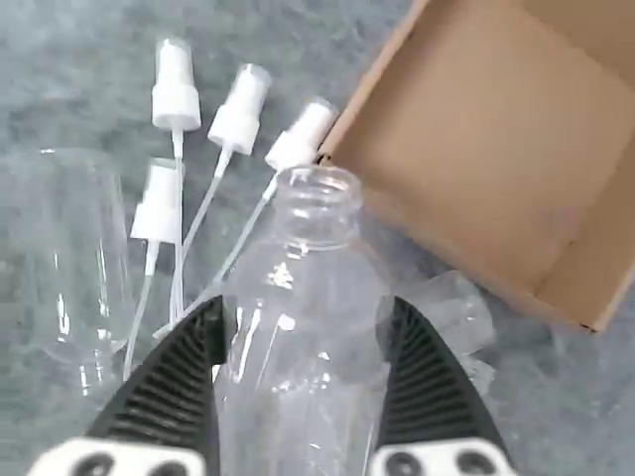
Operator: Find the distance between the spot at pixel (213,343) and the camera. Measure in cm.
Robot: 11.5 centimeters
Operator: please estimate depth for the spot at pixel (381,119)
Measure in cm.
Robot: 25.5 centimeters
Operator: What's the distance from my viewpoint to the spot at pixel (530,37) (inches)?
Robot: 10.5 inches
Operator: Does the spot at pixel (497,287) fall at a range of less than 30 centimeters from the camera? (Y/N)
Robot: Y
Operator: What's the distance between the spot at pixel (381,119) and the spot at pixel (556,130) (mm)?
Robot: 105 millimeters
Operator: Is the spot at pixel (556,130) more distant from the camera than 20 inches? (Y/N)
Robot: N
